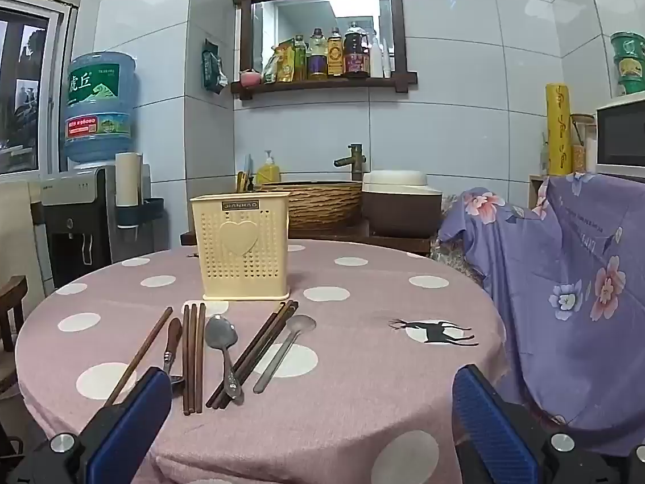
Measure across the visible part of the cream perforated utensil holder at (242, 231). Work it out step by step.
Actual size ≈ 13.1 cm
Edge pixels: (198, 246), (287, 245)
Apparent size = √((287 - 198)² + (246 - 245)²) = 89 px
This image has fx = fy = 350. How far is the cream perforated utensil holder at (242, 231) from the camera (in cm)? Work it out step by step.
Depth = focal length × actual size / apparent size = 350 × 13.1 / 89 = 51.5 cm
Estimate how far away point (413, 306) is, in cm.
48.2
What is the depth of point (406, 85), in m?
1.205
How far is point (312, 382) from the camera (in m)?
0.311
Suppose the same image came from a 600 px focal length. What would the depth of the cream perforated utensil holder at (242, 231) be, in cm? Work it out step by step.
Depth = focal length × actual size / apparent size = 600 × 13.1 / 89 = 88.3 cm
